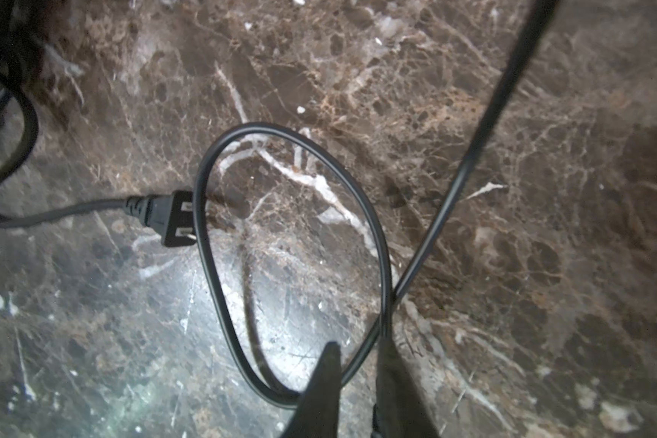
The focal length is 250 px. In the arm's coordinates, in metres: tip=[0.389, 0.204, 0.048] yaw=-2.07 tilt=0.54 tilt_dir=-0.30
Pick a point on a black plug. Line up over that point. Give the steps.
Black plug: at (169, 219)
Going straight down, the gripper lands at: (368, 320)
Error right in the image ≈ -0.097 m
Error up in the image ≈ 0.046 m
Image right, in the arm's axes = (cos(yaw), sin(yaw)) = (cos(-2.07), sin(-2.07)) = (-0.479, -0.878)
Image up, in the arm's axes = (-sin(yaw), cos(yaw)) = (0.878, -0.479)
Move = error right · image right + error up · image up = -0.097 · (-0.479, -0.878) + 0.046 · (0.878, -0.479) = (0.087, 0.063) m
Goal = tip + move = (0.389, 0.204) + (0.087, 0.063) = (0.476, 0.267) m
Distance to move = √(0.087² + 0.063²) = 0.107 m
Lined up before moving (within 0.02 m)? 0.107 ≥ 0.02, so no
